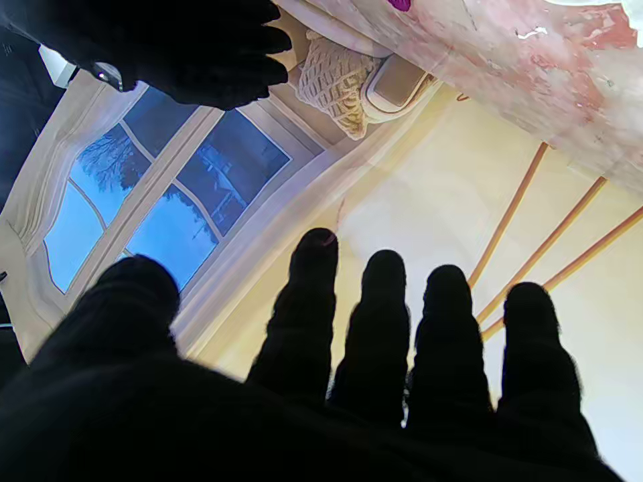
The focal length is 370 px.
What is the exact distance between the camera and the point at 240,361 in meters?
0.716

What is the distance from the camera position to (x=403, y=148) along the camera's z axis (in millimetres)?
683

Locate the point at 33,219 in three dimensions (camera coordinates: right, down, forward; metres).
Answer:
(-0.803, -0.060, 1.082)

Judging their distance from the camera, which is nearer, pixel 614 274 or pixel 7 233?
pixel 614 274

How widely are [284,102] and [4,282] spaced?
982mm

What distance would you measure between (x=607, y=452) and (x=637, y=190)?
1.109 feet

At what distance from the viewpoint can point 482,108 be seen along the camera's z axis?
610 mm

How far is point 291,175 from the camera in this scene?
0.728 metres

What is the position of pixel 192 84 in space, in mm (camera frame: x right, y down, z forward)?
(-79, -97, 232)

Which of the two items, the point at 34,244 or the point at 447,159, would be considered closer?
the point at 447,159

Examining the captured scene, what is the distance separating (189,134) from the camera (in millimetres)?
862

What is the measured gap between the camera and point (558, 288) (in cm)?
49.8

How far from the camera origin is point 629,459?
1.409 ft

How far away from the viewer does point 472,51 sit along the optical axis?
0.418 metres

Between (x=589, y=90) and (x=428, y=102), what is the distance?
0.389 metres

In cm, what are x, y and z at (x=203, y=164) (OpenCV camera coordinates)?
(-25.7, -17.1, 82.9)

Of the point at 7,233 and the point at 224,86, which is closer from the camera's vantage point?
the point at 224,86

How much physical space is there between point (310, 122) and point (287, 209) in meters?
0.192

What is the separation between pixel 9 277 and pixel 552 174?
137.8cm

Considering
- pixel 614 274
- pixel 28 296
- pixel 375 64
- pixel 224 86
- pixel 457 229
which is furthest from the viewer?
pixel 28 296

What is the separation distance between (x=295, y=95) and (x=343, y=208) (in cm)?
28.0

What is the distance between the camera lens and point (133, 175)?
3.011 feet

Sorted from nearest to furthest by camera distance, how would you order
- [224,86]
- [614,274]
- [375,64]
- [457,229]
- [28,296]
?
[224,86], [614,274], [457,229], [375,64], [28,296]
